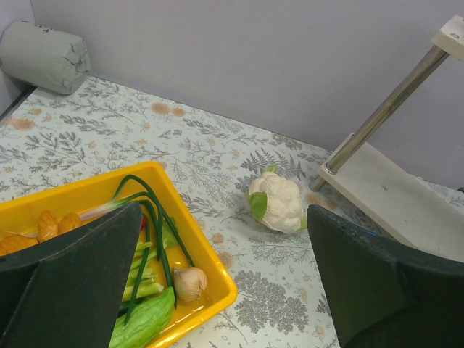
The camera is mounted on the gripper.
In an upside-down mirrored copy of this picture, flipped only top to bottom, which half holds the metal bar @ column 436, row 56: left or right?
right
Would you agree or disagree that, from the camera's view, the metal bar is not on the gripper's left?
agree
